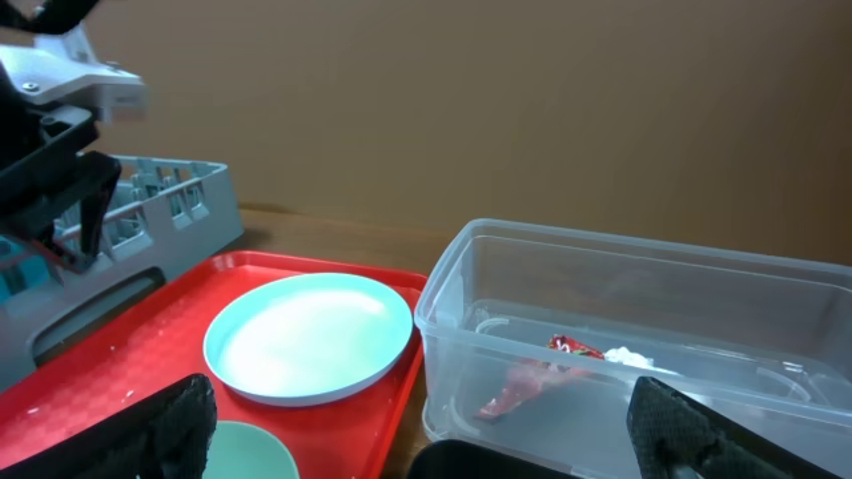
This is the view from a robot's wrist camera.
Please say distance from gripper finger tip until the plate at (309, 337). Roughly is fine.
33 centimetres
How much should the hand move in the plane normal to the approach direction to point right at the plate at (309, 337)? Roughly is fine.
11 centimetres left; 18 centimetres down
